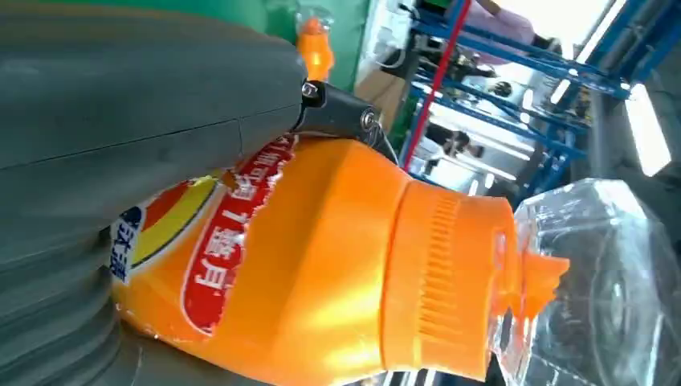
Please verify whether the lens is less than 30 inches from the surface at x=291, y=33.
Yes.
